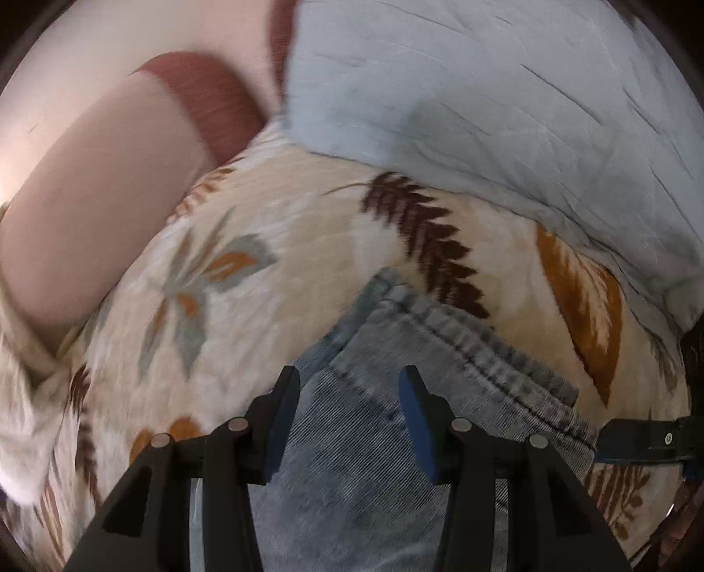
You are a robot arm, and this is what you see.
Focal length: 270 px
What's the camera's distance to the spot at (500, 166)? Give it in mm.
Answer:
Approximately 184 millimeters.
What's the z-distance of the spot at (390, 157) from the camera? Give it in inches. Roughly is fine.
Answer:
Approximately 9 inches.
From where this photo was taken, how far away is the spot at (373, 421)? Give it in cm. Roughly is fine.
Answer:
Approximately 12 centimeters.
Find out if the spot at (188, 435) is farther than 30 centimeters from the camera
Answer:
No.
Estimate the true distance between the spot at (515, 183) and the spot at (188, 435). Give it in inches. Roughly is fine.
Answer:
Approximately 13 inches.
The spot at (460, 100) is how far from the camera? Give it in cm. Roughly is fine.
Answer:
Approximately 16 centimeters.
